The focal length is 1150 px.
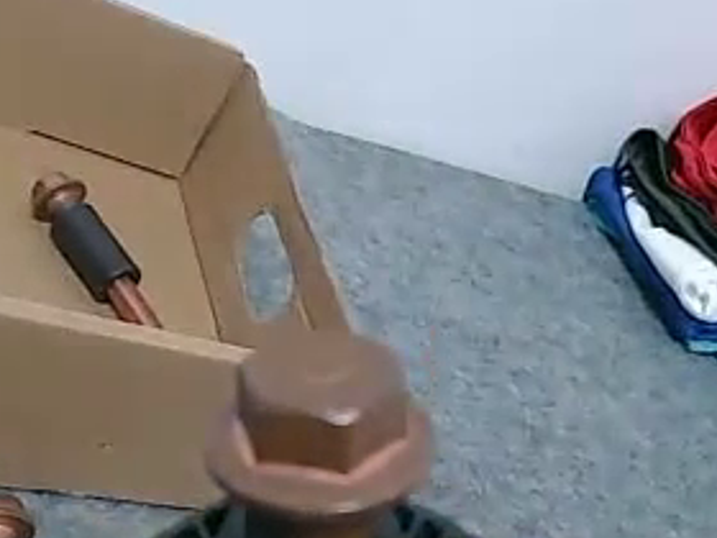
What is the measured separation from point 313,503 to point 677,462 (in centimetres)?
48.8

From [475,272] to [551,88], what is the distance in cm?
14.4

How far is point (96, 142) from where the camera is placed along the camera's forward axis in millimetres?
479

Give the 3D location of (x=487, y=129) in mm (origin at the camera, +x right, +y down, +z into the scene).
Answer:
(76, -82, 683)

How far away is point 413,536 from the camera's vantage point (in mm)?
120

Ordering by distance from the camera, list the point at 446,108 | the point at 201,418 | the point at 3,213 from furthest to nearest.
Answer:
the point at 446,108
the point at 3,213
the point at 201,418

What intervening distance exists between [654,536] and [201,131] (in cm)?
26.4

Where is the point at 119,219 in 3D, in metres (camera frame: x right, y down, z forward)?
(-0.095, -0.020, 0.461)

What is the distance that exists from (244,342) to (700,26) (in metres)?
0.403

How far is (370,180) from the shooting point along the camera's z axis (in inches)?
24.22

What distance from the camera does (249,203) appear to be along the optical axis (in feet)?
1.474

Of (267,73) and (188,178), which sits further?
(267,73)

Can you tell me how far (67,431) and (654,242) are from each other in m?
0.444

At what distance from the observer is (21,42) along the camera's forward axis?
1.452 feet

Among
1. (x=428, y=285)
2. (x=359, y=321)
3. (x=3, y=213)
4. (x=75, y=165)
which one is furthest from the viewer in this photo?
(x=428, y=285)

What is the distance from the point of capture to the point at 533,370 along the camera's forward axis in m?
0.557

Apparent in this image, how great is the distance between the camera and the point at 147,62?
462 millimetres

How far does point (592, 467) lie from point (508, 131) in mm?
243

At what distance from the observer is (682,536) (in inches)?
20.34

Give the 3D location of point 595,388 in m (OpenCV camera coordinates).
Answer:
(0.120, 0.060, 0.579)

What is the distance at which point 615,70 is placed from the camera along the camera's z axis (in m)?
0.691

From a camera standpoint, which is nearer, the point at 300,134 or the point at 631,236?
the point at 300,134

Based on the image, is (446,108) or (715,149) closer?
(446,108)
